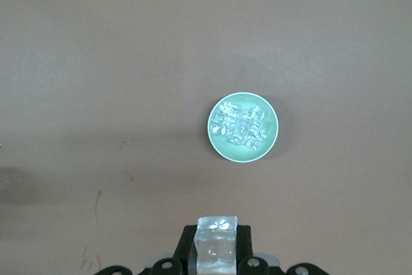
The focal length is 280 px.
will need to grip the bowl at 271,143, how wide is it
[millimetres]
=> roughly 140 millimetres
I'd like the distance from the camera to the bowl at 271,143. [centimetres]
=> roughly 55.6 centimetres
